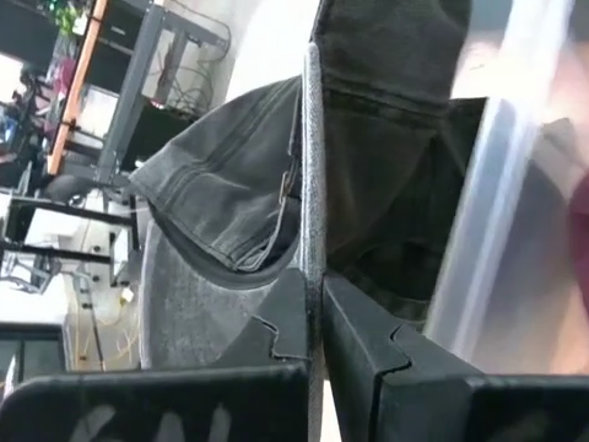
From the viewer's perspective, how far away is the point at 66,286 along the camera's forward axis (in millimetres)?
4499

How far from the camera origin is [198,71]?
9.558 ft

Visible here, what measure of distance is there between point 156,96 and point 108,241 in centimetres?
158.0

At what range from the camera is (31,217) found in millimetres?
2838

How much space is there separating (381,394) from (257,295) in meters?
0.12

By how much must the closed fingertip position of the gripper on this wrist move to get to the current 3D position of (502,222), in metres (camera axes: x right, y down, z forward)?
(0.053, -0.020, 0.010)

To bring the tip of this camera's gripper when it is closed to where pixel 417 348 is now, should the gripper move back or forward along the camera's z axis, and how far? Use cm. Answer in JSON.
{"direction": "back", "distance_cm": 4.4}

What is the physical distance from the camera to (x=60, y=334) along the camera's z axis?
14.915 feet

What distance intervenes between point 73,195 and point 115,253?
700 millimetres

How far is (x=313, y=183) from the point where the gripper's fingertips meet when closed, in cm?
3.1

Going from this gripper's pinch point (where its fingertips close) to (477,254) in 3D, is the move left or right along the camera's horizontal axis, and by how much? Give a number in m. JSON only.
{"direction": "right", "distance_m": 0.046}

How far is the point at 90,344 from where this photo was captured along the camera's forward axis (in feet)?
12.61

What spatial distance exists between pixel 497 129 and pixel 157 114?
2.65m

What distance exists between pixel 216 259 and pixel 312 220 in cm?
10.1

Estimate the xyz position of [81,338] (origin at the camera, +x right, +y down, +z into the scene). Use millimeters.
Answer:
(-2218, 1220, 4078)

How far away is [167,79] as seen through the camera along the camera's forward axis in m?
2.77

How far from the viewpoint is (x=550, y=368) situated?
8.64 inches

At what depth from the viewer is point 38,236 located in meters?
3.25

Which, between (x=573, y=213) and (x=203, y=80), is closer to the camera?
(x=573, y=213)

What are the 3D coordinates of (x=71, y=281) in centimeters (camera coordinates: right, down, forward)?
(-248.8, 67.8, 438.4)

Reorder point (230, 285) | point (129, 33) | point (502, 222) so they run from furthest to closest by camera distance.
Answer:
point (129, 33)
point (230, 285)
point (502, 222)

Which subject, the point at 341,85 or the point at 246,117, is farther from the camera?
the point at 246,117

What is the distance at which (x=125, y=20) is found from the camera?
7.950ft

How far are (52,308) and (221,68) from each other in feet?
11.45

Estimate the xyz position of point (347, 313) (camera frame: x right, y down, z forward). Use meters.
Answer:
(0.011, 0.019, 0.080)

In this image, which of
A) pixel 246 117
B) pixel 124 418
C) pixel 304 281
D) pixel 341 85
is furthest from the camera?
pixel 246 117

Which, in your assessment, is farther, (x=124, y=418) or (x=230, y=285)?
(x=230, y=285)
